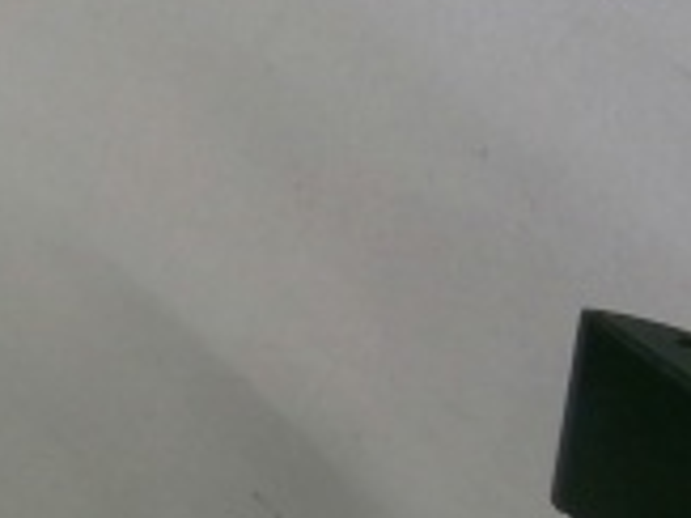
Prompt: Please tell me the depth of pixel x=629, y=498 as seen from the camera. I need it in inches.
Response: 3.8 inches

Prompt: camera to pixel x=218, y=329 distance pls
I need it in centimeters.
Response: 17.0 centimeters

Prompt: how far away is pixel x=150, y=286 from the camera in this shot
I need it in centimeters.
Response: 17.0 centimeters

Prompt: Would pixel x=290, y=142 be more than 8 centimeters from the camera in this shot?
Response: Yep

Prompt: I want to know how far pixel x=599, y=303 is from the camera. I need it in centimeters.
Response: 17.7 centimeters

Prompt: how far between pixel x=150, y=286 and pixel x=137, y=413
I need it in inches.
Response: 0.9 inches

